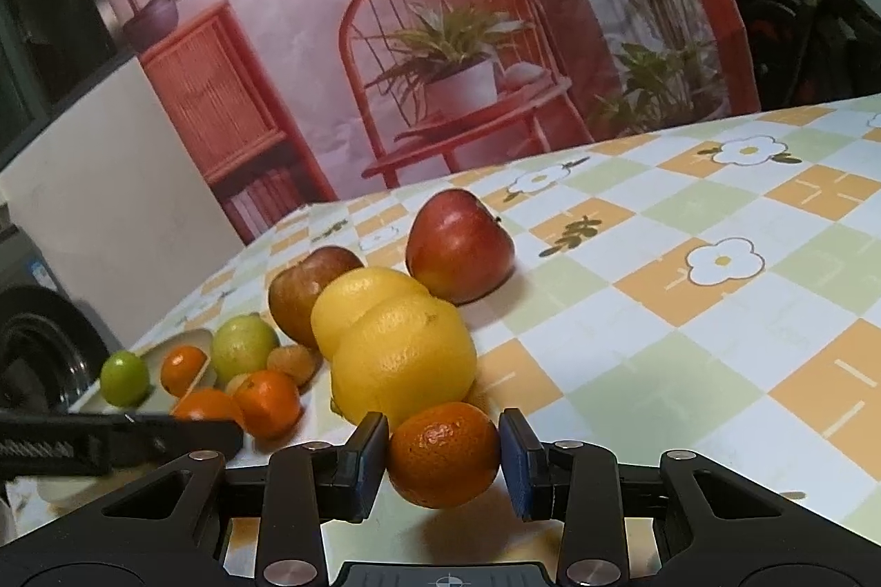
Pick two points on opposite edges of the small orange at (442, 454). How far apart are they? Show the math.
Physical size ~ 2.8 cm
Opposite edges: (436, 406), (450, 507)
Size in the image = sqrt((450 - 436)**2 + (507 - 406)**2) = 102 px
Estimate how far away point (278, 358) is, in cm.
29.3
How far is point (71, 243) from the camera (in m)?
1.154
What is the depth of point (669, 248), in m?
0.252
